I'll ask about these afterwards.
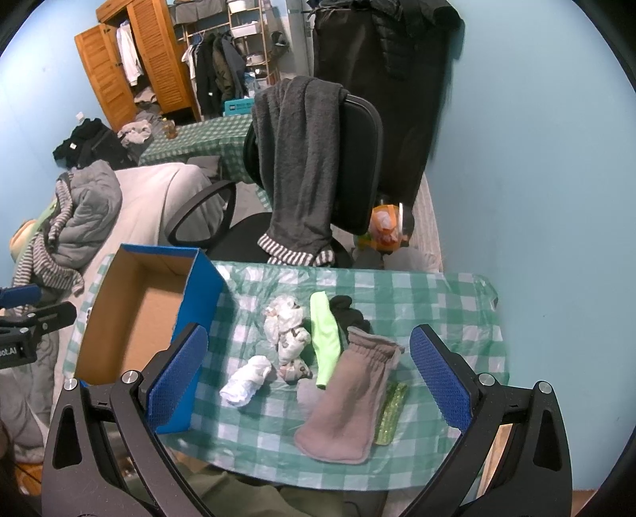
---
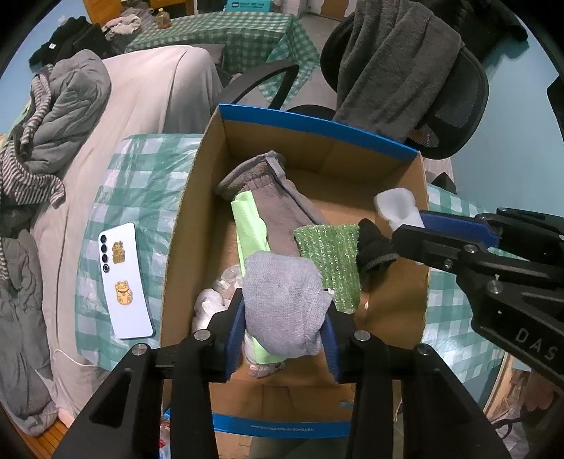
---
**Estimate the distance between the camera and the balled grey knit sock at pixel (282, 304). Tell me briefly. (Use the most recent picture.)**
9.8 centimeters.

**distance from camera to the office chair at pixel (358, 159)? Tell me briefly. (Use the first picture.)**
52.6 centimeters, roughly.

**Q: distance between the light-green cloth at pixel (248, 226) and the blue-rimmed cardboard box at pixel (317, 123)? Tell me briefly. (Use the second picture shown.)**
Looks like 12.4 centimeters.

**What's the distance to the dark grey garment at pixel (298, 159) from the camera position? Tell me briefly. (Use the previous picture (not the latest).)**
Roughly 62.2 centimeters from the viewpoint.

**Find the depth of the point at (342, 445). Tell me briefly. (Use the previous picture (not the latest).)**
The point at (342, 445) sits about 26.5 centimeters away.

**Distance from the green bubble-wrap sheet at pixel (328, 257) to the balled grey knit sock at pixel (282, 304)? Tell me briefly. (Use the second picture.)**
It's about 14.3 centimeters.

